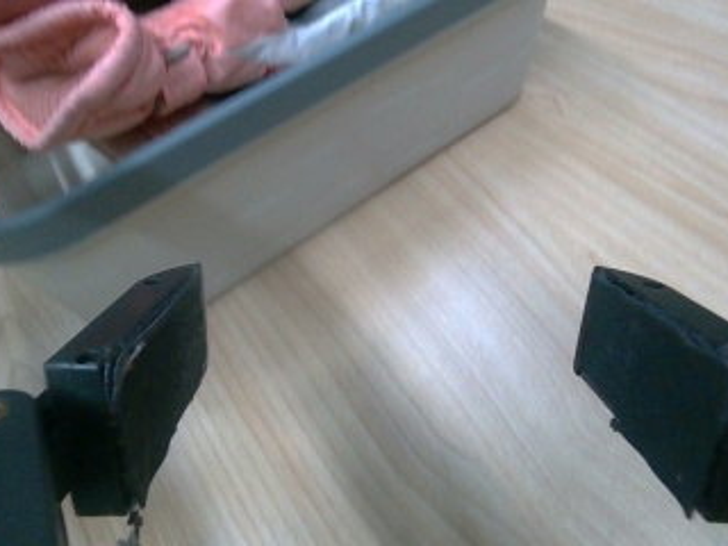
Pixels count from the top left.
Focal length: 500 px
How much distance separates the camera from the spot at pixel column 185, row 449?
18.1 cm
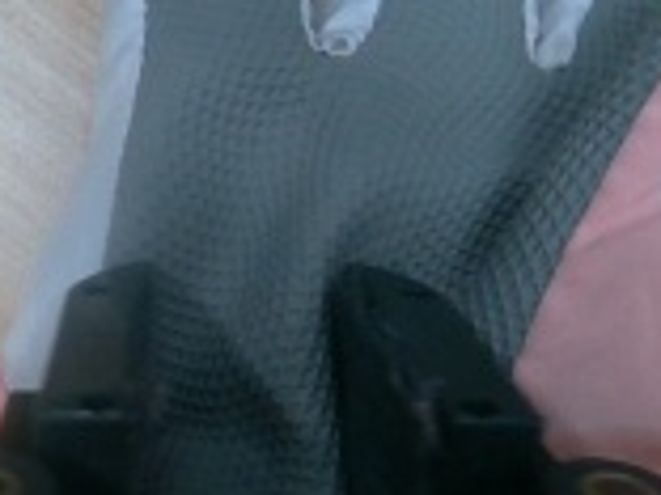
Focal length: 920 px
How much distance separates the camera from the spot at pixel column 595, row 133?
10.8 cm
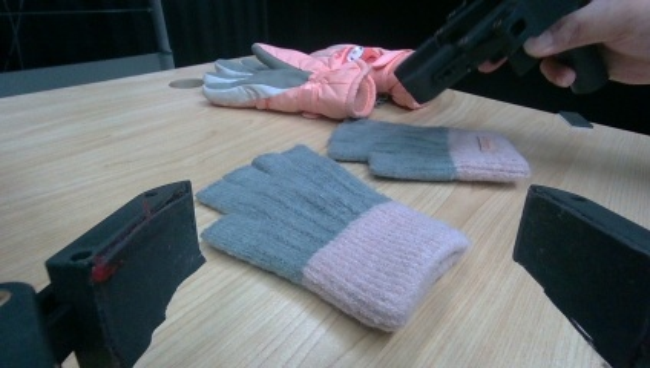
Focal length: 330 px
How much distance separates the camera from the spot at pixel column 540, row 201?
8.2 cm
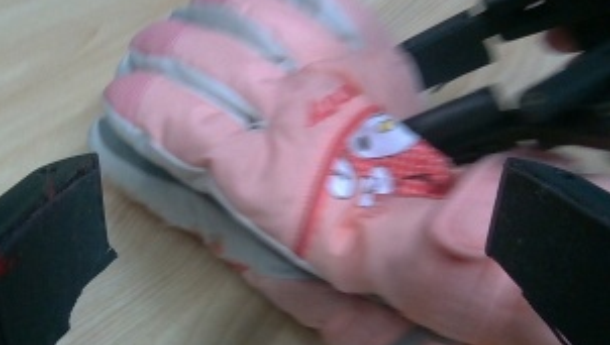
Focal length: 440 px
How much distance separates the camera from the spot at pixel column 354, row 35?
16.1 cm
